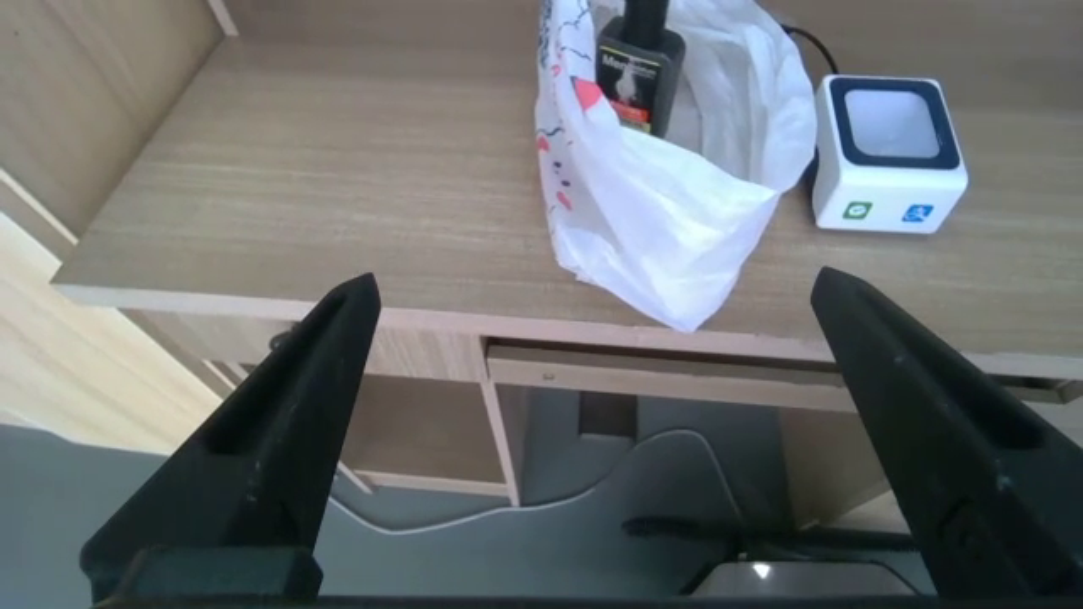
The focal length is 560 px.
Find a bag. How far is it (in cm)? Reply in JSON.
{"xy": [677, 170], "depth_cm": 28.6}
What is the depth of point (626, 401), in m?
1.045
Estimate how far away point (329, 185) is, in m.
0.442
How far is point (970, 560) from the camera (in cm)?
8.1
